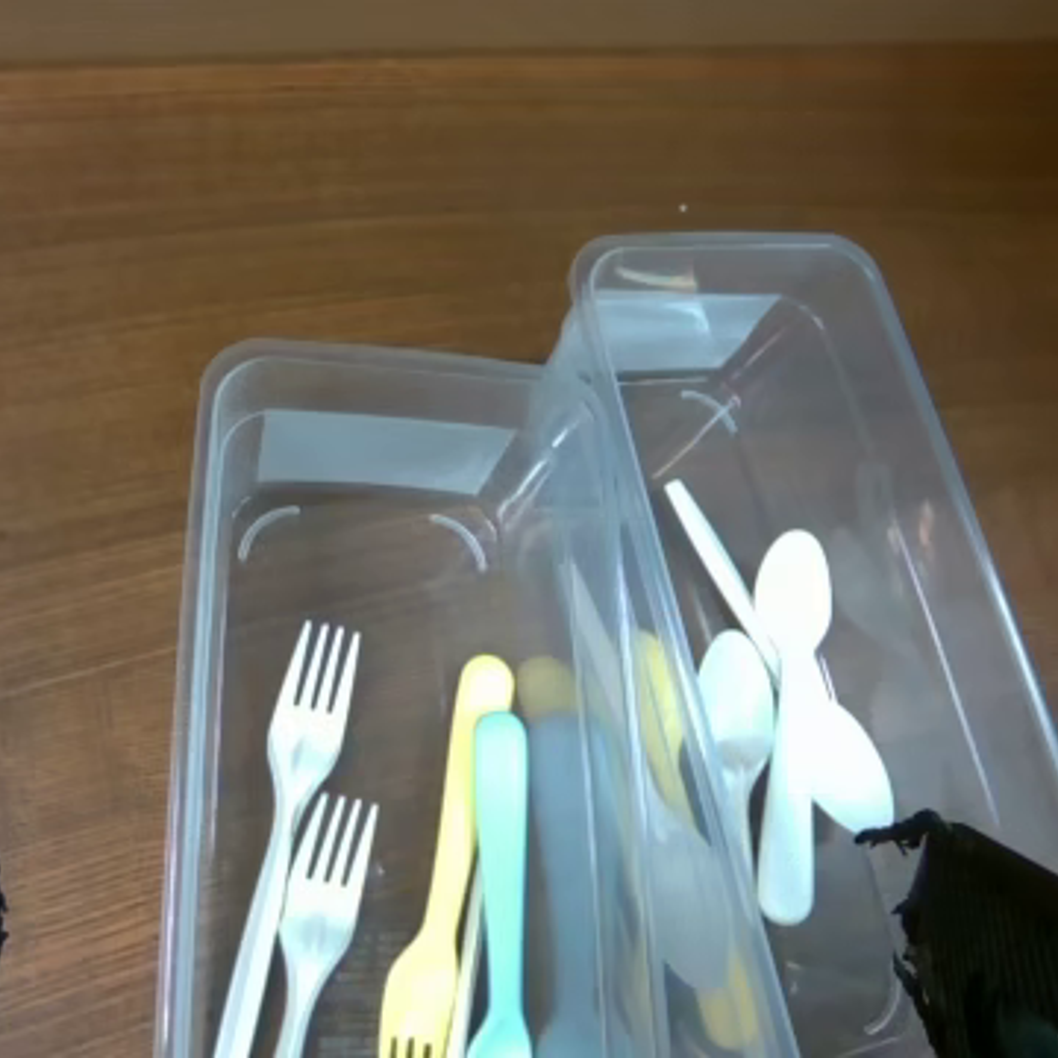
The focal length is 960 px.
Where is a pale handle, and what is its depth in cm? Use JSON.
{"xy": [489, 680], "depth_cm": 37.2}
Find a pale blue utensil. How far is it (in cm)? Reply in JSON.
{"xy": [501, 765], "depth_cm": 35.4}
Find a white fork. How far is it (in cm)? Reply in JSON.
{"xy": [312, 703], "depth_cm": 36.0}
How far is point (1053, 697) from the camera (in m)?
0.45
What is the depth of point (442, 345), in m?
0.43
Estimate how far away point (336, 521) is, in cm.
38.8
